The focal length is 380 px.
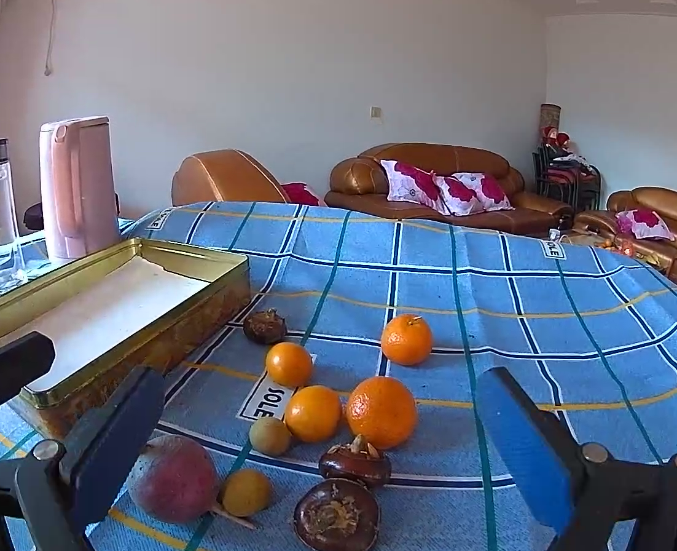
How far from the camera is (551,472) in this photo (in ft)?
0.211

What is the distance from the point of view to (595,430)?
0.753 feet

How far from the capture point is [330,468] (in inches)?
7.44

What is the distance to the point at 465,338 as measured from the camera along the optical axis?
36.2 cm

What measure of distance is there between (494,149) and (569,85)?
4.643ft

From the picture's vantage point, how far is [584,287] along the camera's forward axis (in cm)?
42.4

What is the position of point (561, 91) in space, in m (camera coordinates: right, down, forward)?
(2.718, -2.152, 3.554)

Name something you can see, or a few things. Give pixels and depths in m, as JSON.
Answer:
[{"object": "fruits", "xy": [381, 413], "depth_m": 0.220}]

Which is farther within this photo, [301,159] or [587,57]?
[587,57]

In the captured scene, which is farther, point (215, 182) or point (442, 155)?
point (442, 155)

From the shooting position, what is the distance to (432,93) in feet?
10.068

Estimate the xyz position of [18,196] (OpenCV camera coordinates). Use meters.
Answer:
(-2.196, -0.522, 1.854)

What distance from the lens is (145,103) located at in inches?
82.49

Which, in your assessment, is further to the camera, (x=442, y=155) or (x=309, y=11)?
(x=442, y=155)

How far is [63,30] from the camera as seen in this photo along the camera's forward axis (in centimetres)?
158.9

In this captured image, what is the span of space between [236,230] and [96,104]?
226.4cm

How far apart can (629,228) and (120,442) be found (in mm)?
3526

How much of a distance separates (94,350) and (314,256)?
30.5cm
